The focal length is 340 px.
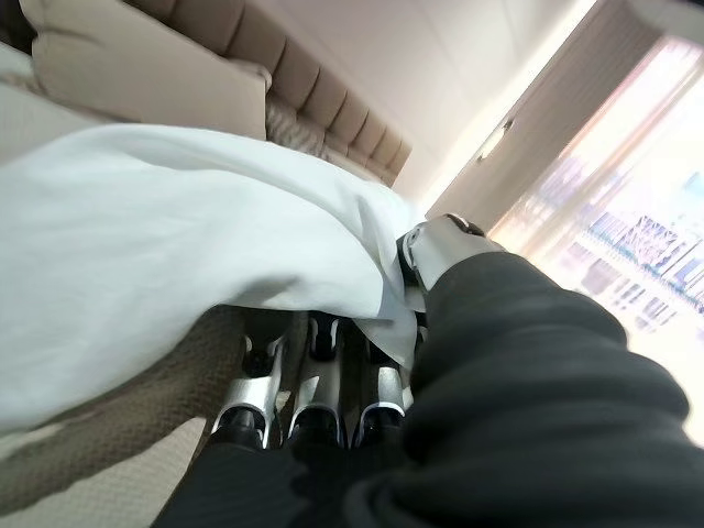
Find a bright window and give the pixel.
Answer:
(628, 208)

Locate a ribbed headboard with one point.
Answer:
[330, 100]

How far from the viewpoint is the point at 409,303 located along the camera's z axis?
0.317 ft

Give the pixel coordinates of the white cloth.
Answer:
[165, 219]

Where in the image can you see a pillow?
[143, 70]
